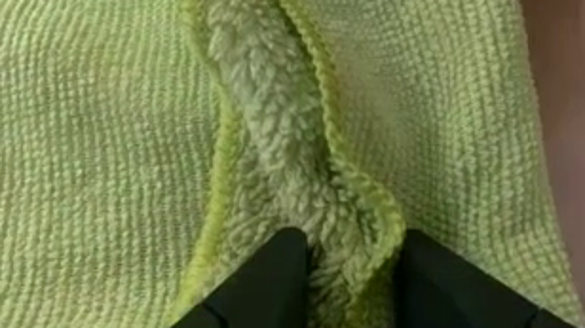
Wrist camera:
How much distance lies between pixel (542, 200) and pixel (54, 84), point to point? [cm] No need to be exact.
~8 cm
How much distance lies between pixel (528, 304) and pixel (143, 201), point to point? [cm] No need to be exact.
~6 cm
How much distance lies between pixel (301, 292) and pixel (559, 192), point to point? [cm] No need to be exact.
~5 cm
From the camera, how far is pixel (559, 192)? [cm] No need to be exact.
~10 cm
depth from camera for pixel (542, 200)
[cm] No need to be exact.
~10 cm
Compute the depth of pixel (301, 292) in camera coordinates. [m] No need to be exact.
~0.08 m
